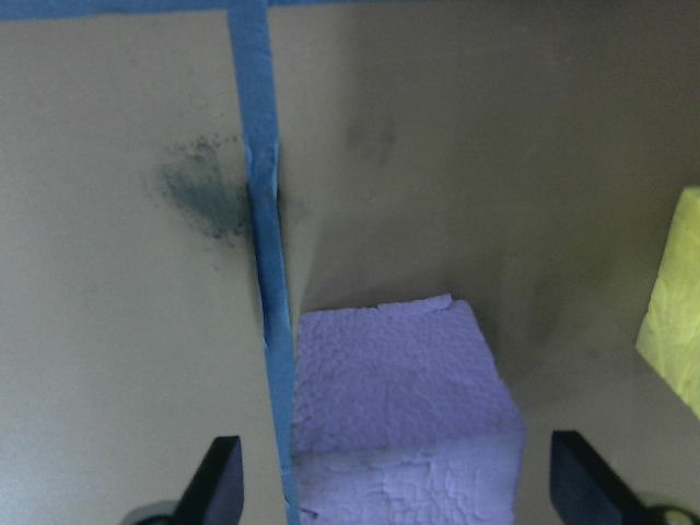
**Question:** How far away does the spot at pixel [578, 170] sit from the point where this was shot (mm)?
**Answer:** 154 millimeters

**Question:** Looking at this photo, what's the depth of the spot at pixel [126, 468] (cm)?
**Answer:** 20.3 centimeters

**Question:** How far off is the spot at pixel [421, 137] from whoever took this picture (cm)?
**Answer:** 14.7 centimeters

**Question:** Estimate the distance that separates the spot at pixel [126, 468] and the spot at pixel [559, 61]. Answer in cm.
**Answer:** 21.3 centimeters

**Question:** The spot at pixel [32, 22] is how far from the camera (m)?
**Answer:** 0.128 meters

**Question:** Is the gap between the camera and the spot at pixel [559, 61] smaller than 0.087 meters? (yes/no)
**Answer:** no

